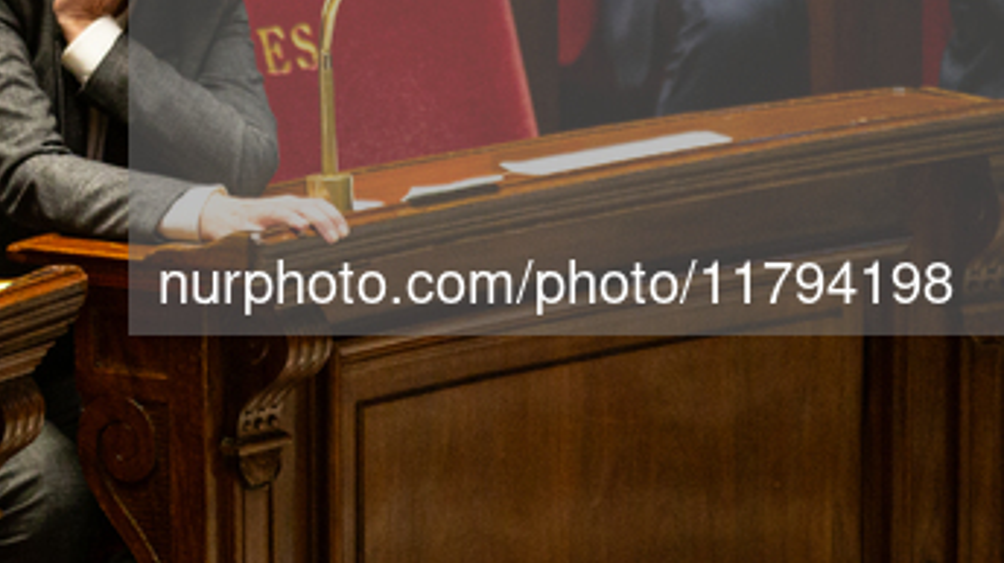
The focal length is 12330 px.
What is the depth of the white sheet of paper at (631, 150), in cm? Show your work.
Edge pixels: (507, 172), (724, 135)
True span ≈ 24.5 cm
Span in the image = √((724 − 507)² + (172 − 135)²) = 220 px
Distance = focal length × true span / span in the image = 12330 × 24.5 / 220 = 1373.1 cm
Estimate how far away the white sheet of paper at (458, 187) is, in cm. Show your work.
Edge pixels: (402, 198), (500, 183)
True span ≈ 10.9 cm
Span in the image = √((500 − 402)² + (198 − 183)²) = 99 px
Distance = focal length × true span / span in the image = 12330 × 10.9 / 99 = 1357.5 cm
